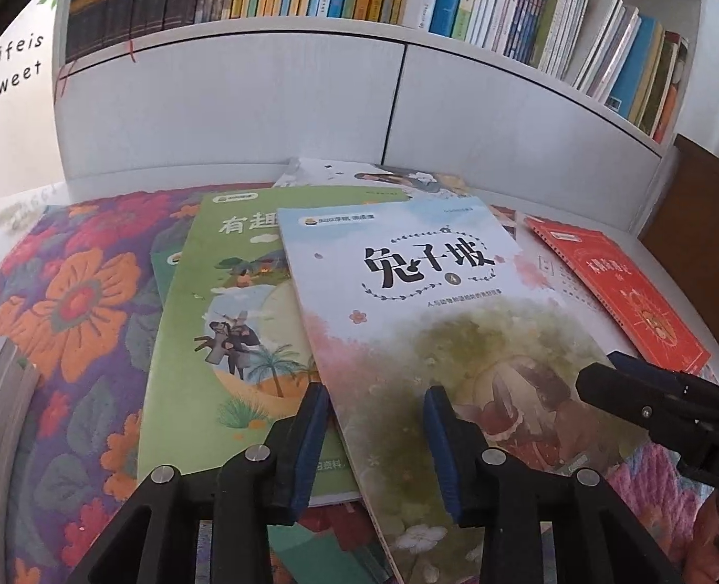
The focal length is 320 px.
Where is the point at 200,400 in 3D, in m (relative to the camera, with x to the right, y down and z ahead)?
(-0.066, 0.044, 0.116)

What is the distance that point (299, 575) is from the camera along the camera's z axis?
0.258 feet

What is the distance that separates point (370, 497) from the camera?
97mm

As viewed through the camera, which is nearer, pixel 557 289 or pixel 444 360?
pixel 444 360

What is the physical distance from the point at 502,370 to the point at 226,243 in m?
0.175

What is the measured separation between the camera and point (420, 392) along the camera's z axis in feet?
0.427

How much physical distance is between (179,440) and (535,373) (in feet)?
0.547

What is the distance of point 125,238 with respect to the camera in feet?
0.665

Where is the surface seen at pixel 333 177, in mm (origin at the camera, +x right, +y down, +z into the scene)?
(-29, -123, 330)

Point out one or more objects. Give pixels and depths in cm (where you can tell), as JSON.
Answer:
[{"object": "flowered rug", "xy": [79, 296]}, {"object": "green book", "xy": [220, 328], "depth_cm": 14.5}, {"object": "white bookcase", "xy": [325, 97], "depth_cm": 32.5}]

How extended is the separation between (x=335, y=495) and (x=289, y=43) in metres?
0.399

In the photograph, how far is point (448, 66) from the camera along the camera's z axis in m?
0.299

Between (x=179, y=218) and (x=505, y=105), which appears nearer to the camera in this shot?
(x=179, y=218)

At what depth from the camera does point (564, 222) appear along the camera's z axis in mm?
378

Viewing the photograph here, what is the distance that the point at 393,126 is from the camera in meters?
0.354

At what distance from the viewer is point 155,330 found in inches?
5.85

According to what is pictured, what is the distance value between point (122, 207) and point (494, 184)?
456 millimetres

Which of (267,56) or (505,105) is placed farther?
(505,105)
